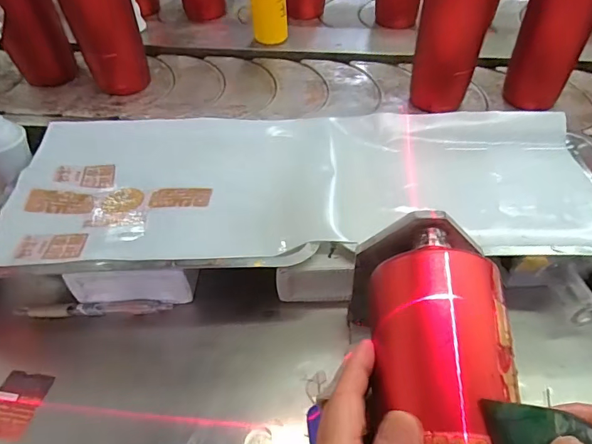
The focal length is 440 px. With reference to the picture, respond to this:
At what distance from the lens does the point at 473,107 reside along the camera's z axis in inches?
23.75

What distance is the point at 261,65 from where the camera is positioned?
683mm

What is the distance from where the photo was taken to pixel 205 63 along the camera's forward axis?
0.692 meters

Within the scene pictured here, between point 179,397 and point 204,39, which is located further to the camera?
point 204,39

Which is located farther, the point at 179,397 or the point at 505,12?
the point at 505,12

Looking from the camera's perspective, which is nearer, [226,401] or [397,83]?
[226,401]

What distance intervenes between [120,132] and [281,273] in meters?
0.268

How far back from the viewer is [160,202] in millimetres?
446

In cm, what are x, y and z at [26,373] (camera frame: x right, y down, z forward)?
(-22.1, 12.5, 37.3)

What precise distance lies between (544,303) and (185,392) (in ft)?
1.107

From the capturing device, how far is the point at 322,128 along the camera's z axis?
51.3 centimetres

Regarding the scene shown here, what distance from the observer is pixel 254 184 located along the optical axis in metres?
0.466

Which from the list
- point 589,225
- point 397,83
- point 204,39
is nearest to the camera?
point 589,225

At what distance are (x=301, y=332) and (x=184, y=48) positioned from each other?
541 millimetres

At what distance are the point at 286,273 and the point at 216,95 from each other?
35.8 cm

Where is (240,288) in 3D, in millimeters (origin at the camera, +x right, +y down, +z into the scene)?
(-54, 66, 433)

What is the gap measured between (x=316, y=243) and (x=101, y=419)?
21.9 cm

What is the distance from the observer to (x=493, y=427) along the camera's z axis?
0.682ft

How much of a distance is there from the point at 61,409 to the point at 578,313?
1.418ft

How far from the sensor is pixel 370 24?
2.579ft

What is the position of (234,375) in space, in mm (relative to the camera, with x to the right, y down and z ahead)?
(-51, 131, 373)

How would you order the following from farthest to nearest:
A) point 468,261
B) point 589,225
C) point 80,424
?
point 589,225 > point 80,424 > point 468,261

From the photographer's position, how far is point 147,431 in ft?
1.106
